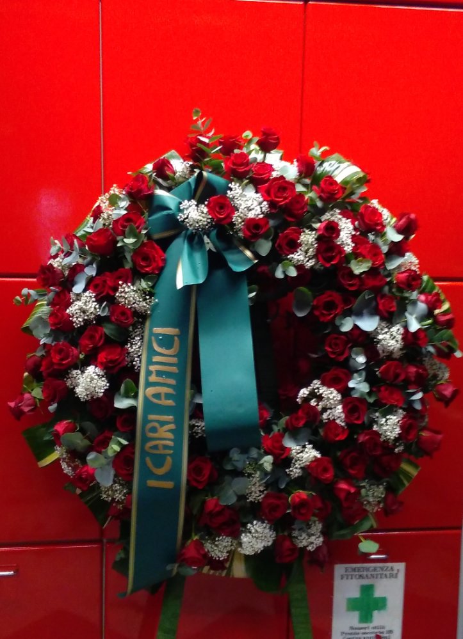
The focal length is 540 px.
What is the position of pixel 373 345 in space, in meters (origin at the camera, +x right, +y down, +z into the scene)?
(0.35, 0.06, 1.32)

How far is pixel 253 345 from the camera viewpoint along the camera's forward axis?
1454mm

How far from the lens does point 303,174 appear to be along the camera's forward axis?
53.5 inches

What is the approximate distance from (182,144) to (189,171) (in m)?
0.28

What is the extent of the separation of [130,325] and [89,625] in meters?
1.00

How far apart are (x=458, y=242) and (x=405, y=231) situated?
445mm

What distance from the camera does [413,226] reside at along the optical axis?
1342 millimetres

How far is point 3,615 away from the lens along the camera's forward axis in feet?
5.27

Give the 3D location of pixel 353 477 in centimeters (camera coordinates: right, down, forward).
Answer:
(30, 39, 131)

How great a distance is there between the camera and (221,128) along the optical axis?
161 centimetres

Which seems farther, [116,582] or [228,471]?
[116,582]

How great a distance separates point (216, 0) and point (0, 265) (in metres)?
1.00

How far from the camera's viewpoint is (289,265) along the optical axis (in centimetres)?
129

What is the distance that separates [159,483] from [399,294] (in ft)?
2.44

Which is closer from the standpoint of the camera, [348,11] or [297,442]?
[297,442]

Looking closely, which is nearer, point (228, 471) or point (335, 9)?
point (228, 471)

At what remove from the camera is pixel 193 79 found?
1.58m

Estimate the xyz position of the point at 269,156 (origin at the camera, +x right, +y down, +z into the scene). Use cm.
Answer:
(10, -42, 139)

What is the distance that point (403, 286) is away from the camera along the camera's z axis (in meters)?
1.30

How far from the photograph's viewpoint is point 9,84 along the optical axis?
154 cm

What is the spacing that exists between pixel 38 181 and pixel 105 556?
1138 millimetres
